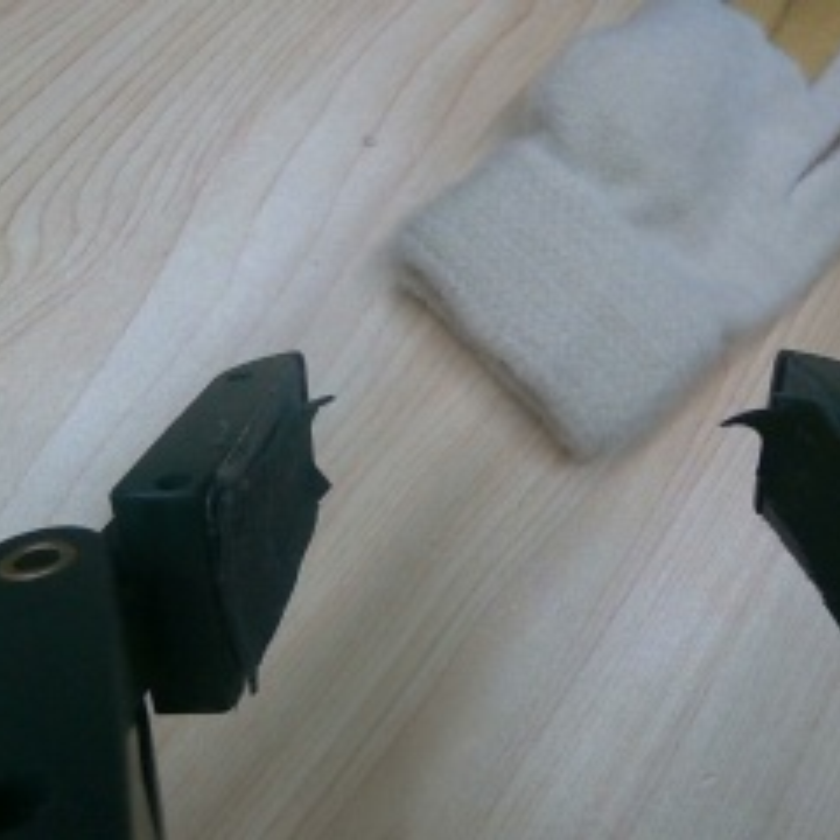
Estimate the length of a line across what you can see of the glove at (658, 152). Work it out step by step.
Physical size ≈ 9.2 cm
Edges: (562, 56), (797, 291)
Apparent size = √((797 - 562)² + (291 - 56)²) = 332 px
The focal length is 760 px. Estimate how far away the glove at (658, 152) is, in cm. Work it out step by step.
Depth = focal length · physical size / apparent size = 760 · 9.2 / 332 = 21.1 cm
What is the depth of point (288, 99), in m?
0.210
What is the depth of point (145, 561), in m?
0.072
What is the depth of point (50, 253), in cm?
18.5
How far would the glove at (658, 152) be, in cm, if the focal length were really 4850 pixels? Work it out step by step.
Depth = focal length · physical size / apparent size = 4850 · 9.2 / 332 = 134.4 cm
